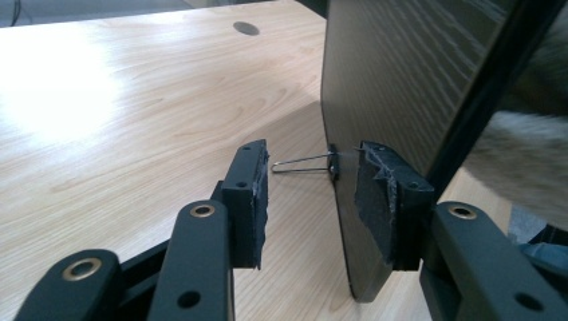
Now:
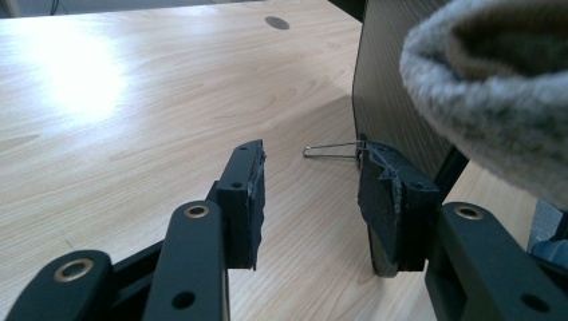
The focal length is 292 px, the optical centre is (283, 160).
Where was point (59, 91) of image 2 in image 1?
out of view
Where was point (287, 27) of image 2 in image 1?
[256, 32]
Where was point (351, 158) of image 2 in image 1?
[323, 170]
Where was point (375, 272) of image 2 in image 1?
[352, 295]
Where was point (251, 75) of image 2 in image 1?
[217, 86]
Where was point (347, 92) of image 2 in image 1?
[318, 99]
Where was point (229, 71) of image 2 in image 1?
[193, 83]
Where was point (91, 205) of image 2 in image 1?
[27, 246]
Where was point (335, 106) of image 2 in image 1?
[307, 114]
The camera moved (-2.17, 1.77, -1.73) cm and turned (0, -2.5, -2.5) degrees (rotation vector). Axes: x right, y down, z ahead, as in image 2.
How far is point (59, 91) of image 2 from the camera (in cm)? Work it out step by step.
Same point in image 1: out of view, so can't triangulate
Estimated depth: about 29.0 cm
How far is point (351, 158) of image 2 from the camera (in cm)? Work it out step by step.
Same point in image 1: (323, 170)
Lens distortion: small
With the camera's turn undone = (323, 170) rotated by (0, 2.5, 2.5) degrees = (336, 172)
Disparity in x = 336 - 351 = -15 px
Pixels from centre = 336 - 283 = 53 px
Depth = (focal length * move right - pixels from centre * move ahead) / disparity = (292 * (-2.17) - 53 * (-1.73)) / (-15) = (-633.64 - (-91.69)) / (-15) = -541.95 / (-15) = 36.1 cm
